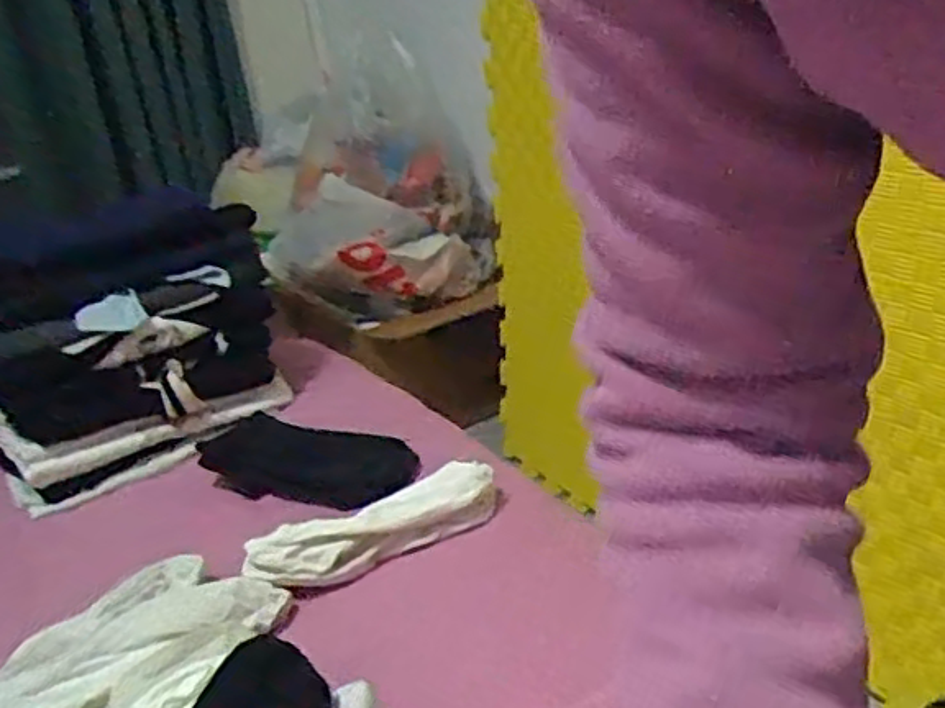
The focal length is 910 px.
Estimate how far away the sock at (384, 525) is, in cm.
68.3
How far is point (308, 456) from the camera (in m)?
0.866
